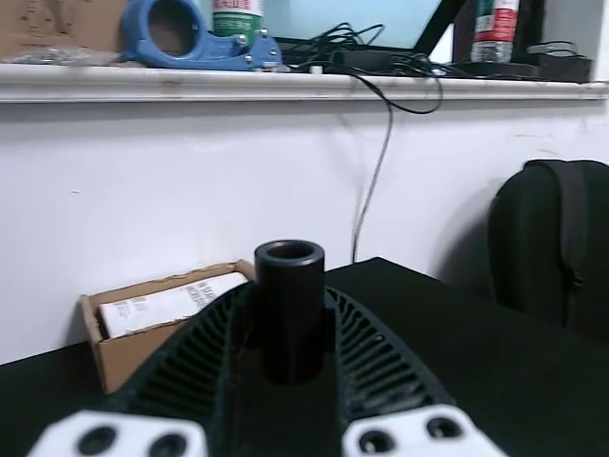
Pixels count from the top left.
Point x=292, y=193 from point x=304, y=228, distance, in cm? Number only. 5.4
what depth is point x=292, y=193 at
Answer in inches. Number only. 23.0
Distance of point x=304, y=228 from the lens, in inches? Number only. 23.9
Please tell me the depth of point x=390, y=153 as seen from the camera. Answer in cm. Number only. 68.3
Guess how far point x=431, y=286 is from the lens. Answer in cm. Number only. 58.1
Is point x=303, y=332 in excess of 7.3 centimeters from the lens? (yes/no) yes
